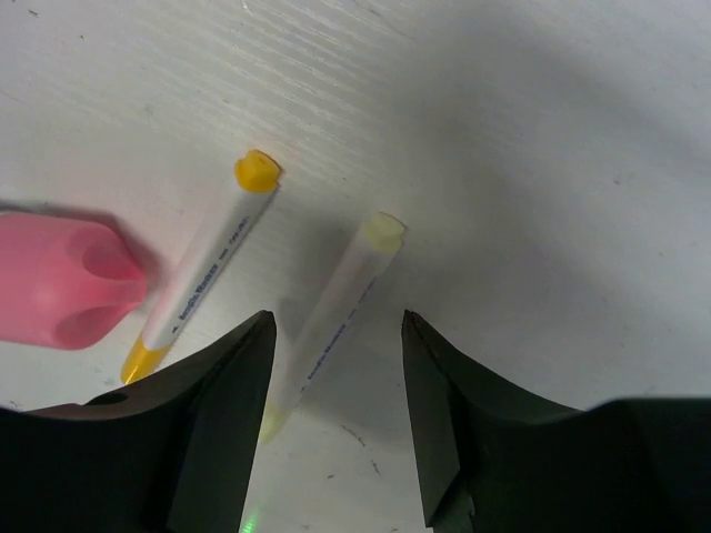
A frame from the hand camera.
the pink cylinder at column 61, row 282 left/right from fingers (m; positive means right) ... -0.08
the pale pen at column 332, row 311 camera range (m) ... 0.15
